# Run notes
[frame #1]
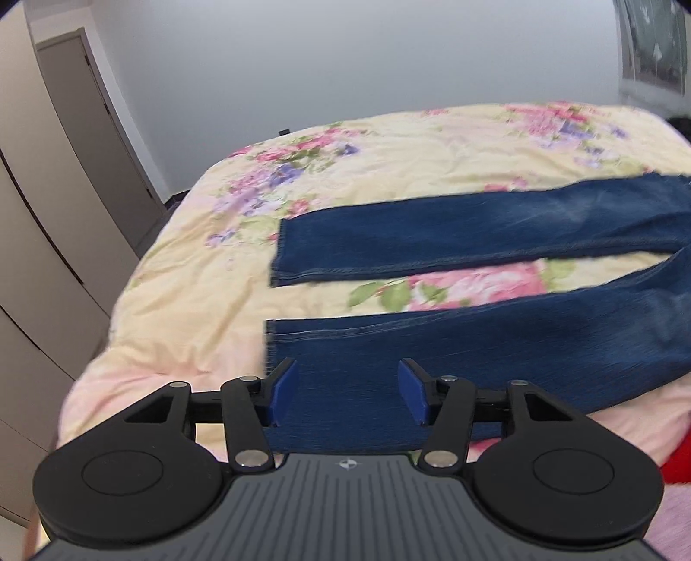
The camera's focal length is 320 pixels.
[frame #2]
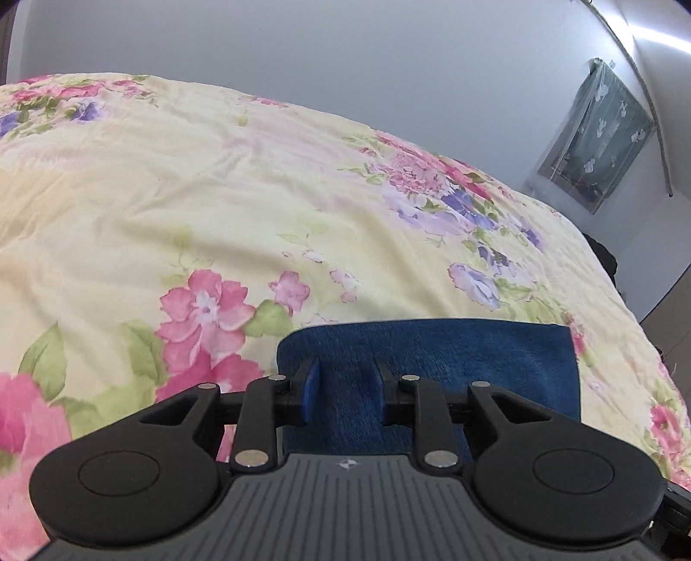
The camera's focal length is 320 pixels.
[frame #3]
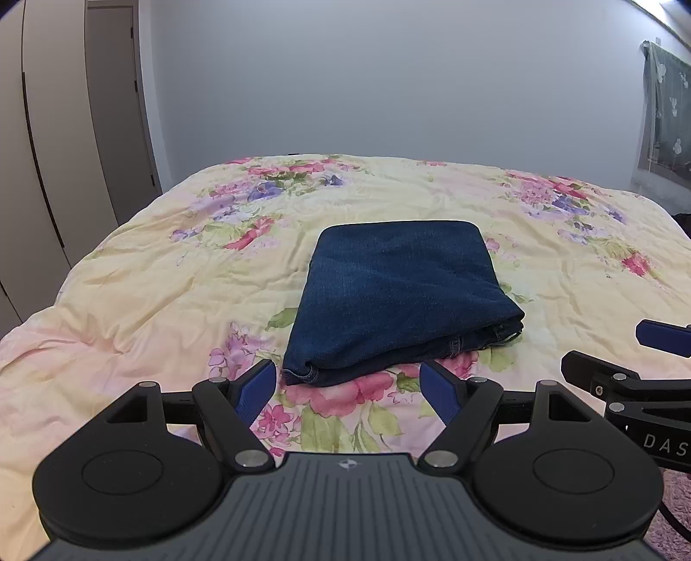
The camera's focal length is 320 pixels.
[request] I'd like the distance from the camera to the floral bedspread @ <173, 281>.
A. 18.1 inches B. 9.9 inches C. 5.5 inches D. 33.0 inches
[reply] A.
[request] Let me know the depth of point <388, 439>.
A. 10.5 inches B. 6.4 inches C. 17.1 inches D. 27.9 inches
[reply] A.
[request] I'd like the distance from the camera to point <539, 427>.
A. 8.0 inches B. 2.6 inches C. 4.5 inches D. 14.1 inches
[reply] B.
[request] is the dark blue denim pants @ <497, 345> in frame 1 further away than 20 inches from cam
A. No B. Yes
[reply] A.
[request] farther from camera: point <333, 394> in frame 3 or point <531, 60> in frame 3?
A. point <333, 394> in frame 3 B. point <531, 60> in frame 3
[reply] B.
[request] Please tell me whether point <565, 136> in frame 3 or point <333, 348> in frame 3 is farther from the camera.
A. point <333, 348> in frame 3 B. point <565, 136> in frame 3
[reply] B.
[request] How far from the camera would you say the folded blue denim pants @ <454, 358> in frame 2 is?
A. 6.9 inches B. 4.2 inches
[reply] A.
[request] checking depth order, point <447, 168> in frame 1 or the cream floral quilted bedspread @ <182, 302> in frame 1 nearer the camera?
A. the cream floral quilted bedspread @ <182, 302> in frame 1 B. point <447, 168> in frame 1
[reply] A.
